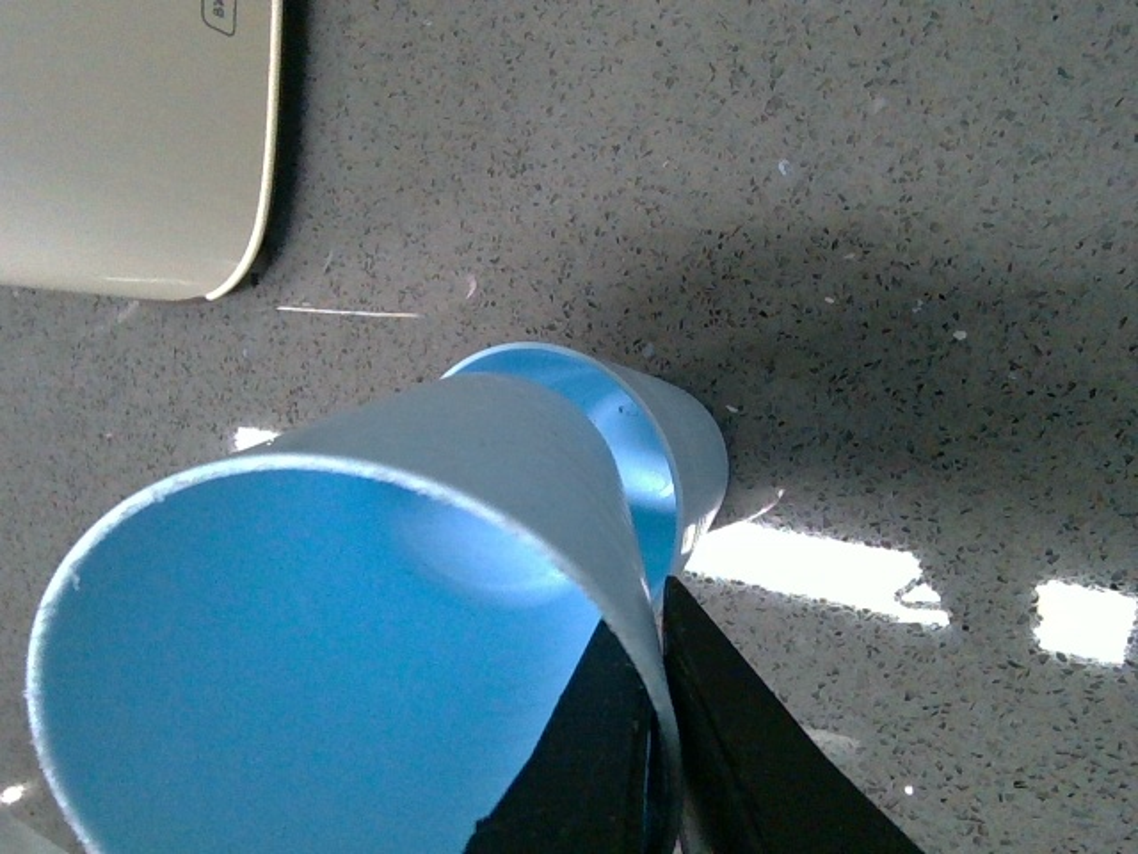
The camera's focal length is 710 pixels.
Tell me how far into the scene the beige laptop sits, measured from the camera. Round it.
About 24 cm.
